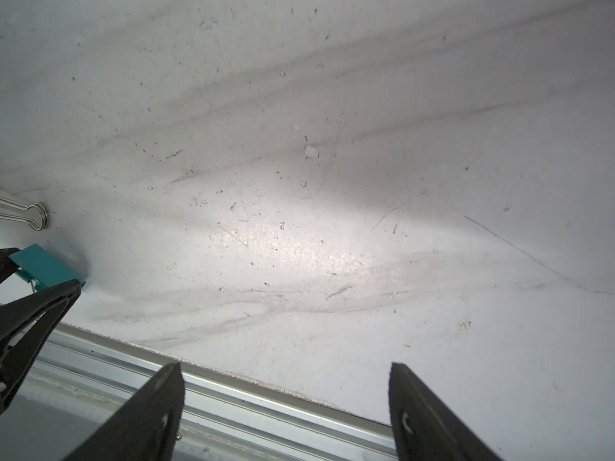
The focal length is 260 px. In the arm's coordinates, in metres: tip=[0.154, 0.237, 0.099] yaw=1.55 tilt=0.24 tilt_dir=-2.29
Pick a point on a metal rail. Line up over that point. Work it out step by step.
Metal rail: at (246, 398)
Spot straight below the gripper: (311, 268)
Error right in the image ≈ -0.054 m
Error up in the image ≈ -0.125 m
Image right, in the arm's axes = (cos(yaw), sin(yaw)) = (cos(1.55), sin(1.55)) = (0.021, 1.000)
Image up, in the arm's axes = (-sin(yaw), cos(yaw)) = (-1.000, 0.021)
Move = error right × image right + error up × image up = -0.054 × (0.021, 1.000) + (-0.125) × (-1.000, 0.021) = (0.124, -0.057) m
New position = tip + move = (0.154, 0.237) + (0.124, -0.057) = (0.278, 0.180) m
Distance to move = √(0.124² + (-0.057)²) = 0.136 m
Lined up before the move (within 0.02 m)? 0.136 ≥ 0.02, so no
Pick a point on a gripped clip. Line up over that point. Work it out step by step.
Gripped clip: at (45, 267)
Spot straight below the gripper: (311, 268)
Error right in the image ≈ -0.213 m
Error up in the image ≈ -0.013 m
Image right, in the arm's axes = (cos(yaw), sin(yaw)) = (cos(1.55), sin(1.55)) = (0.021, 1.000)
Image up, in the arm's axes = (-sin(yaw), cos(yaw)) = (-1.000, 0.021)
Move = error right × image right + error up × image up = -0.213 × (0.021, 1.000) + (-0.013) × (-1.000, 0.021) = (0.009, -0.213) m
New position = tip + move = (0.154, 0.237) + (0.009, -0.213) = (0.163, 0.024) m
Distance to move = √(0.009² + (-0.213)²) = 0.213 m
Lined up before the move (within 0.02 m)? 0.213 ≥ 0.02, so no
